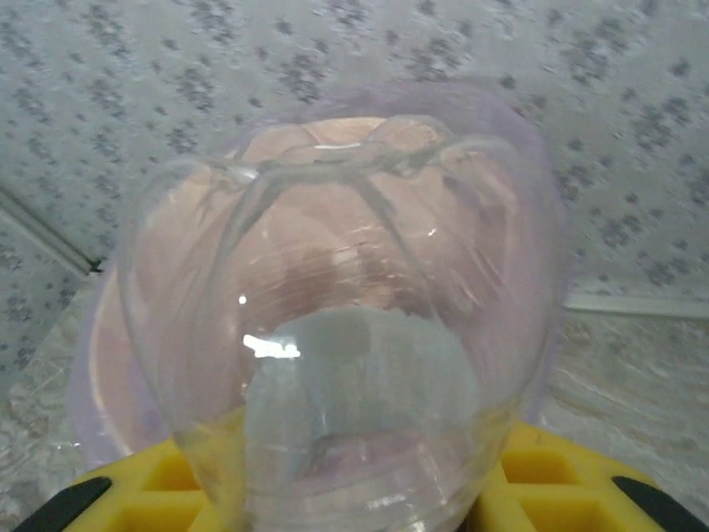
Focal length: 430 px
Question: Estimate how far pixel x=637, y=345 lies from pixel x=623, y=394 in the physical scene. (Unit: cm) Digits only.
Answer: 6.1

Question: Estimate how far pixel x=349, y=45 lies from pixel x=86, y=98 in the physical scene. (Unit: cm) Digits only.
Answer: 31.0

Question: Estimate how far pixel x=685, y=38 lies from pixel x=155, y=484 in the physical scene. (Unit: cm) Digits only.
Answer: 38.4

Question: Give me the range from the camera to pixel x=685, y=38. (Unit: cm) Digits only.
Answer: 28.8

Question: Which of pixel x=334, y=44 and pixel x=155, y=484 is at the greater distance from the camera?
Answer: pixel x=334, y=44

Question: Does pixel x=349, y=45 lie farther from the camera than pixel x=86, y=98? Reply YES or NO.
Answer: NO

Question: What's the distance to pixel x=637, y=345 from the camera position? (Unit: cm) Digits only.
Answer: 46.4

